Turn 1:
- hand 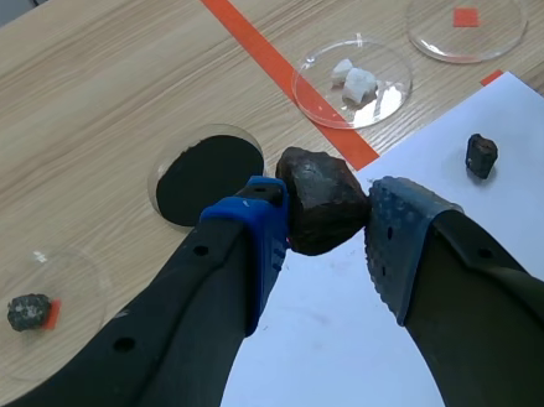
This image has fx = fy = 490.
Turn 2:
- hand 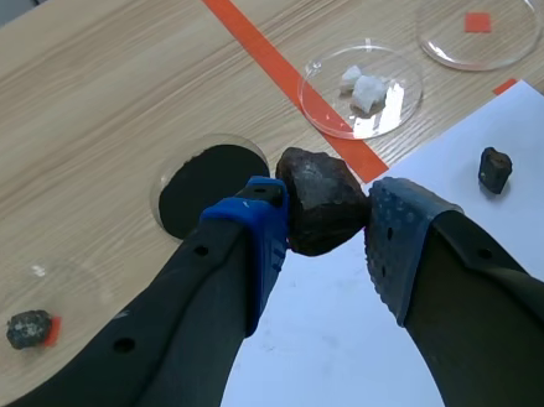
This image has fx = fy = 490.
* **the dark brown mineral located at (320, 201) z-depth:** 13.7 cm
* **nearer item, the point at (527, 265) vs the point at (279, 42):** The point at (527, 265)
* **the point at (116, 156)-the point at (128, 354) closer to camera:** The point at (128, 354)
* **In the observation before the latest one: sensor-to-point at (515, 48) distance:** 36.4 cm
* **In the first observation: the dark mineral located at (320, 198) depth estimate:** 13.8 cm
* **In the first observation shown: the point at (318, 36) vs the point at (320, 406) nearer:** The point at (320, 406)
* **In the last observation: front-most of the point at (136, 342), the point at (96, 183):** The point at (136, 342)
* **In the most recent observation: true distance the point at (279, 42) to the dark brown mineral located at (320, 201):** 30.9 cm
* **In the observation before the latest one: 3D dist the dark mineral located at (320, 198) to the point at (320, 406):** 17.8 cm
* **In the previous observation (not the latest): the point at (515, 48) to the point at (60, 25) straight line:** 43.1 cm
